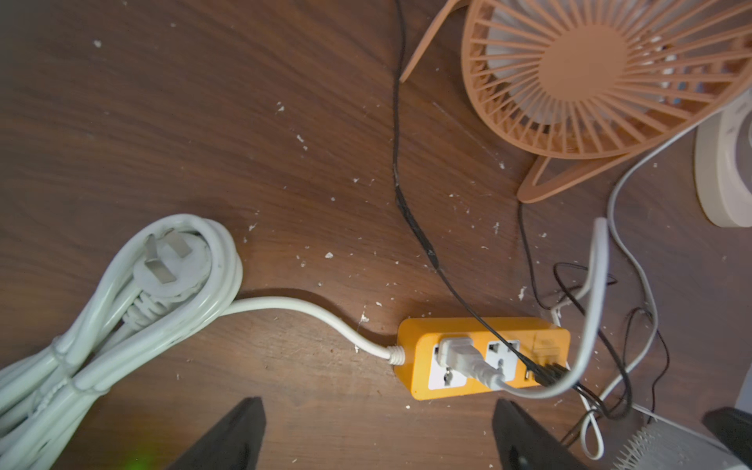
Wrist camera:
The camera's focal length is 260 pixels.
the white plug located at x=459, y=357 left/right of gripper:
right
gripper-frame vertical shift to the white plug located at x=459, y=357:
0.057 m down
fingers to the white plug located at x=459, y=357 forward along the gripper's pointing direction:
0.066 m
